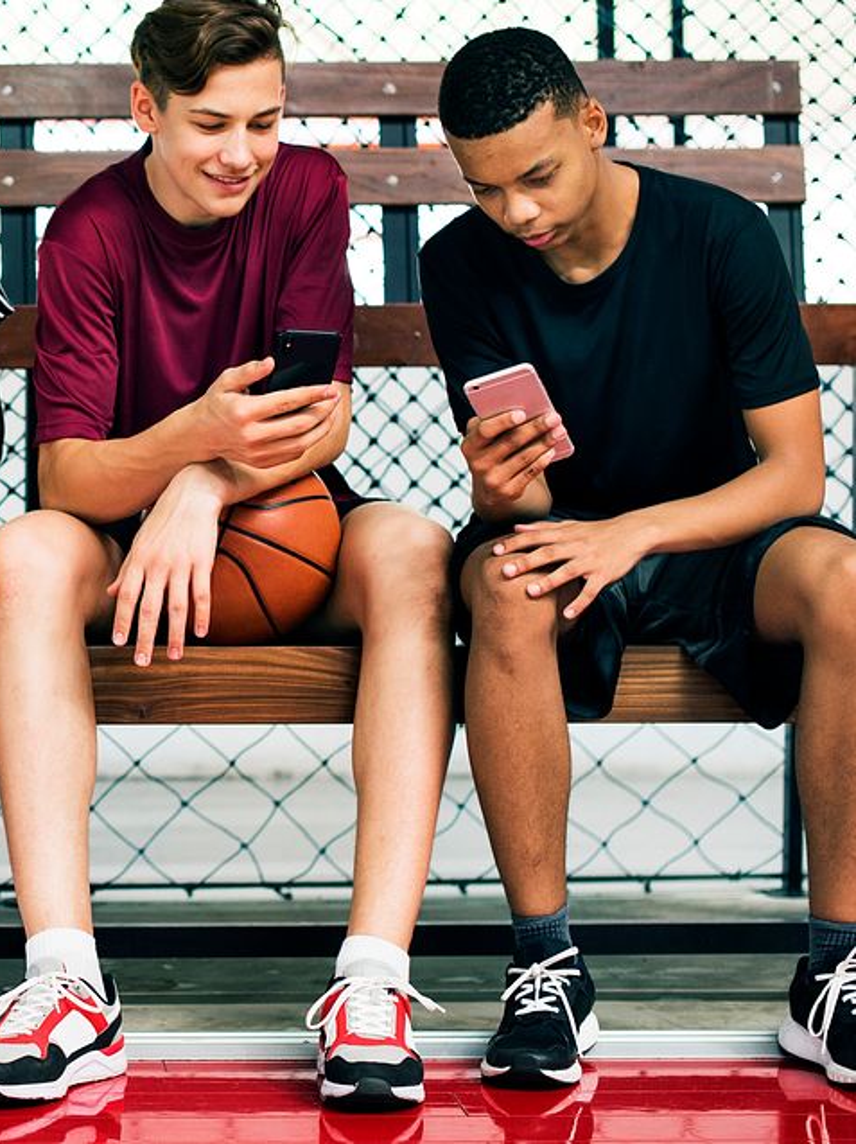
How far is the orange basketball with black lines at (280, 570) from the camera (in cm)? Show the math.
Edge pixels: (271, 490), (271, 642)
Actual size ≈ 15.3 cm
Apparent size = 642 - 490 = 152 px
Focal length ≈ 4560 px
Distance = focal length * actual size / apparent size = 4560 * 15.3 / 152 = 459.0 cm
